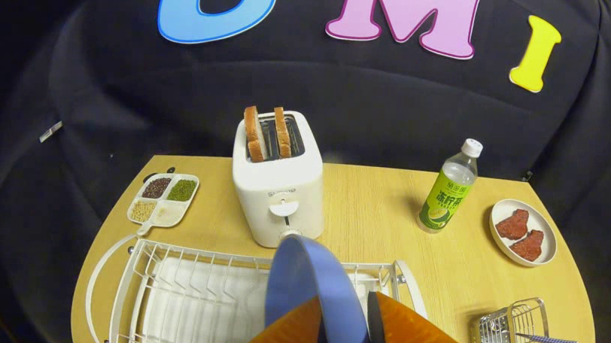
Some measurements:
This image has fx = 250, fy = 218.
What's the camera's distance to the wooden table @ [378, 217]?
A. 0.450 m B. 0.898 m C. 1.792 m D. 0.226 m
A
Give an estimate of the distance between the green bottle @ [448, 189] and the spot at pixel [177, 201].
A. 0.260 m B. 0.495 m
B
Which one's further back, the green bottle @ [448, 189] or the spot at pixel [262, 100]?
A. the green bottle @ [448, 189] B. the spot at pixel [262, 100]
B
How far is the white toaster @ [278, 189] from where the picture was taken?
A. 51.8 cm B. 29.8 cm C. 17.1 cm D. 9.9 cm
B
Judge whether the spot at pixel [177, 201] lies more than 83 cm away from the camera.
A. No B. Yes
A
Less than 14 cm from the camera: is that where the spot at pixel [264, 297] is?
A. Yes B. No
B
